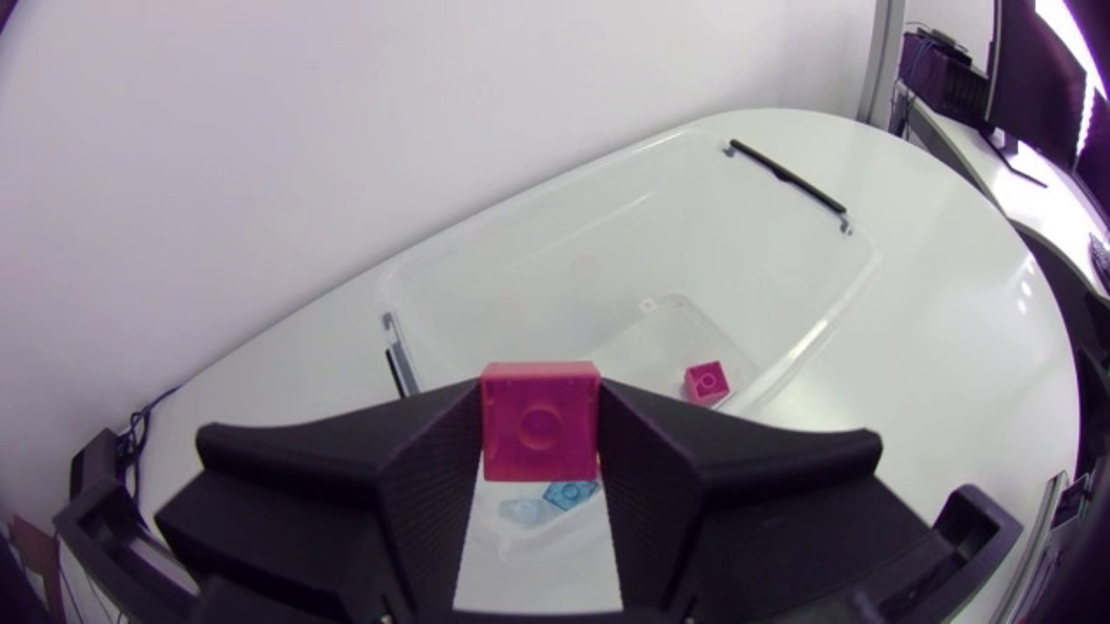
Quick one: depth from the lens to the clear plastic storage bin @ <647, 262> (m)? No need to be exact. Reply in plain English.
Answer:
Looking through the camera, the clear plastic storage bin @ <647, 262> is about 0.35 metres away.
